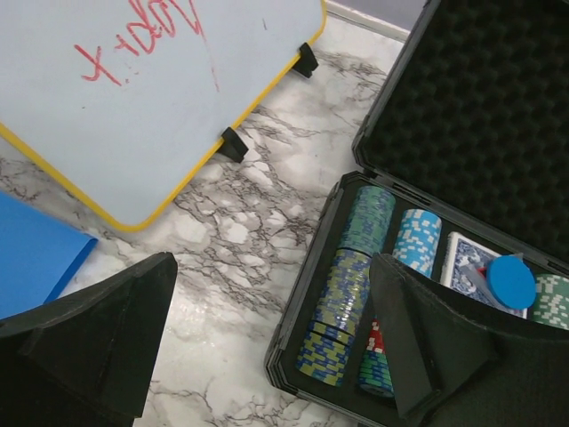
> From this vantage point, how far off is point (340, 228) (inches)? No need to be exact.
13
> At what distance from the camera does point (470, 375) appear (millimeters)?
69
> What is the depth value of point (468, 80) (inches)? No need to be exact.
14
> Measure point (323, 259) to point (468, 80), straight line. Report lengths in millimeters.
231
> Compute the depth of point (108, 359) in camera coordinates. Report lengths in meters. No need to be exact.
0.09
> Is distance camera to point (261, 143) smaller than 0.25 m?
Nope.
